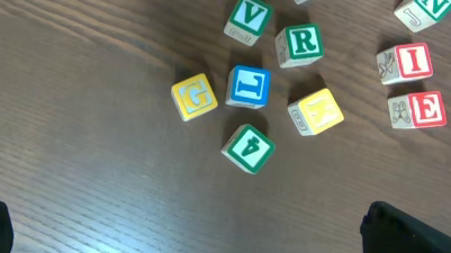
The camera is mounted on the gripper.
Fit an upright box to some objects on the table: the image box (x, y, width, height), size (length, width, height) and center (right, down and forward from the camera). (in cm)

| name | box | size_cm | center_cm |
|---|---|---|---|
| plain wooden block | [288, 89, 56, 47] | [3.3, 3.1, 3.1] | [7.5, -1.2, 32.7] |
| plain wooden block | [388, 91, 59, 38] | [3.3, 2.9, 3.0] | [16.6, -1.4, 34.3] |
| plain wooden block | [276, 25, 48, 42] | [3.4, 3.2, 3.0] | [6.4, -7.0, 33.0] |
| plain wooden block | [377, 43, 56, 41] | [3.2, 3.2, 3.1] | [15.8, -5.5, 34.4] |

